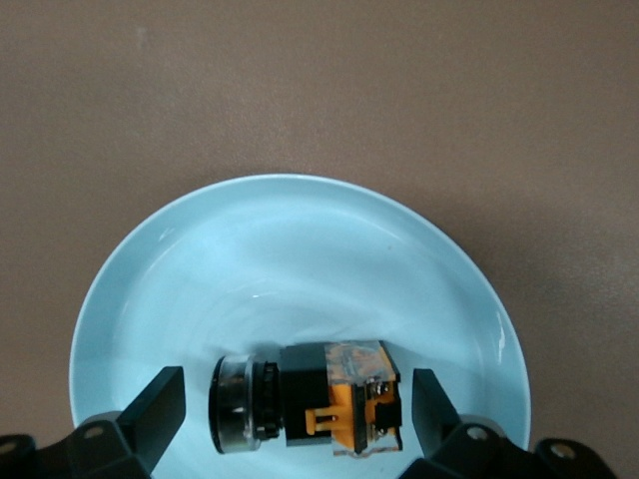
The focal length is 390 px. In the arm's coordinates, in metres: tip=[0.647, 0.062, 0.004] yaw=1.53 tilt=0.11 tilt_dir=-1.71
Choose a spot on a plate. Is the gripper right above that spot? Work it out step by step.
Plate: pixel (265, 261)
Going straight down, the gripper lands at: (298, 389)
Error right in the picture ≈ -0.012 m
Error up in the picture ≈ 0.056 m
Picture right, in the arm's axes = (cos(yaw), sin(yaw)) = (cos(1.53), sin(1.53)) = (0.041, 0.999)
Picture up, in the arm's axes = (-sin(yaw), cos(yaw)) = (-0.999, 0.041)
Move = error right · picture right + error up · picture up = -0.012 · (0.041, 0.999) + 0.056 · (-0.999, 0.041) = (-0.056, -0.010) m
Target = tip + move = (0.647, 0.062) + (-0.056, -0.010) = (0.591, 0.052) m
Length of the move = √((-0.056)² + (-0.010)²) = 0.057 m
Lined up (within 0.02 m)? 0.057 ≥ 0.02, so no
